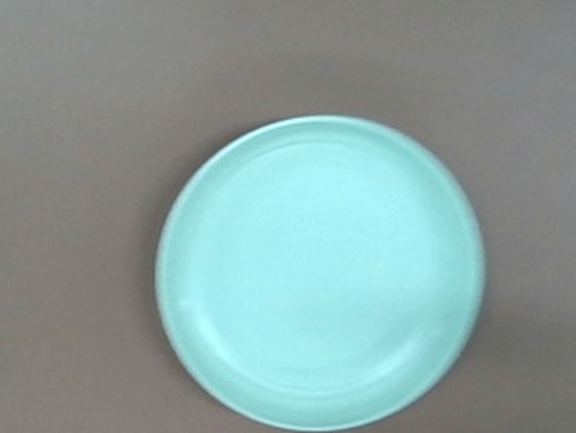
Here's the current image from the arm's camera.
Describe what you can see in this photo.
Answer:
A round, pale turquoise plate lies on a plain brownish-grey surface. The plate is empty, and nothing else is in view. The image is slightly blurry.
Checking: how far is the spot at (563, 279) from my camera right now in inches? No need to be exact.
Answer:
19
From the camera, how far is the green plate at (323, 273) in inches? No need to be exact.
Answer:
19
How far does the camera sit from the spot at (368, 308) in inches? No need to be exact.
Answer:
19
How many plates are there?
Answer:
There is one plate.
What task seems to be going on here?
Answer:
Unclear; possibly approaching or viewing a plate
